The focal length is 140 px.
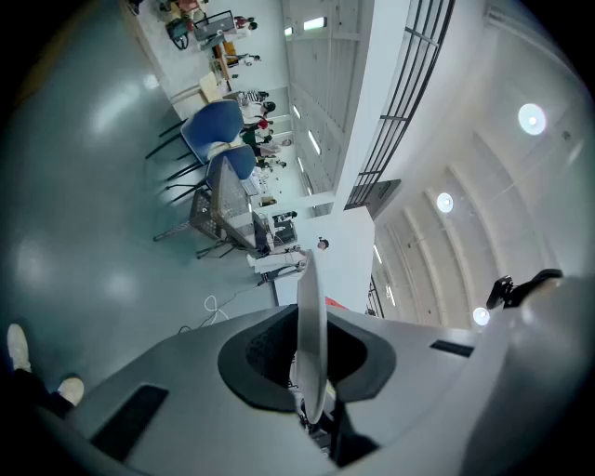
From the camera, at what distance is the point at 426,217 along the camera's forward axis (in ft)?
14.325

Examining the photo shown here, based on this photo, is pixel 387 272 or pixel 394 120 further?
pixel 387 272

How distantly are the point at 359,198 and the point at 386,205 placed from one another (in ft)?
5.626

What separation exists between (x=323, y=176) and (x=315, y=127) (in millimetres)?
1711

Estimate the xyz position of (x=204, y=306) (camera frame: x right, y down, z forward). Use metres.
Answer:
(-0.956, 0.708, 1.162)

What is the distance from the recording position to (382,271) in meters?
7.418

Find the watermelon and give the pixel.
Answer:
(337, 304)

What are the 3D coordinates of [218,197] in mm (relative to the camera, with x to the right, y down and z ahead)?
(-496, -238, 781)

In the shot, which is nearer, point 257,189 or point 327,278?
point 257,189

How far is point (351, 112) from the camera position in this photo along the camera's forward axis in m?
1.681

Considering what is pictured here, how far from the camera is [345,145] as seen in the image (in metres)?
2.264

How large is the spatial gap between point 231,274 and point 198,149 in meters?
1.621

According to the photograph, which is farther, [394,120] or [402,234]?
[402,234]

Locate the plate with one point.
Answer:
(310,336)

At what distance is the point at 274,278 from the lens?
10.657ft

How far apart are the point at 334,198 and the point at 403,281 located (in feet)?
19.774

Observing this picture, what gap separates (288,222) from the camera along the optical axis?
3.603 meters

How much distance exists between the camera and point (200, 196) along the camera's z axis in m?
1.062

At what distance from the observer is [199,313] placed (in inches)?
41.98
